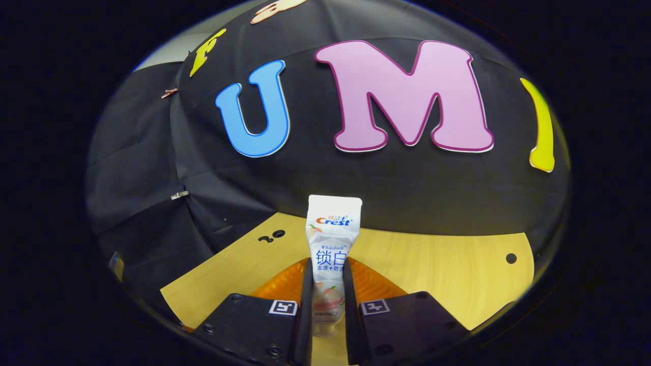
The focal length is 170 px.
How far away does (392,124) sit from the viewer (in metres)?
0.292

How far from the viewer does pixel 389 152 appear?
336 mm

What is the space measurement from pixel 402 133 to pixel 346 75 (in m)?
0.183

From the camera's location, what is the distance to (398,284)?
0.310 m

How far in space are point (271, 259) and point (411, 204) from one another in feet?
1.455

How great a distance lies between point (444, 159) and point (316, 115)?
0.317 metres

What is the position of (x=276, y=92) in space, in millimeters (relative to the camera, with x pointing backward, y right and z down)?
(-347, -129, -283)

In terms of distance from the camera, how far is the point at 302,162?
46.1 cm

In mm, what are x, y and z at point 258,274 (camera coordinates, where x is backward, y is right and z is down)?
(-373, -193, 279)

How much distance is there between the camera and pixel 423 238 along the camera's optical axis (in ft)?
1.437

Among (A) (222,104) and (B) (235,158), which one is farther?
(B) (235,158)

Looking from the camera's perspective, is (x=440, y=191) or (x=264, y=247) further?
(x=264, y=247)

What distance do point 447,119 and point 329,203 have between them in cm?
30.7

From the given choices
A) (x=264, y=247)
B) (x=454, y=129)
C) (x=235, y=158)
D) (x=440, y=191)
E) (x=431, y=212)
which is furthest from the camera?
(x=235, y=158)

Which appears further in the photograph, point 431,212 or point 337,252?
point 431,212

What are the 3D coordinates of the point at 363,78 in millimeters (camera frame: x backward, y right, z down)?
(-257, 76, -253)

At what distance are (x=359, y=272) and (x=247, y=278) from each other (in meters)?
0.408

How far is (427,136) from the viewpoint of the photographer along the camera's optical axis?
274mm

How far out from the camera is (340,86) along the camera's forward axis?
0.286 meters

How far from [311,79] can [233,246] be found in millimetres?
642

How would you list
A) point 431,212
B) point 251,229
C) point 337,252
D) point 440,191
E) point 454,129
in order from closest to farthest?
point 337,252 → point 454,129 → point 440,191 → point 431,212 → point 251,229

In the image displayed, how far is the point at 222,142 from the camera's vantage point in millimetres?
495

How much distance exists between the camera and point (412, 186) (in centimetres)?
36.3
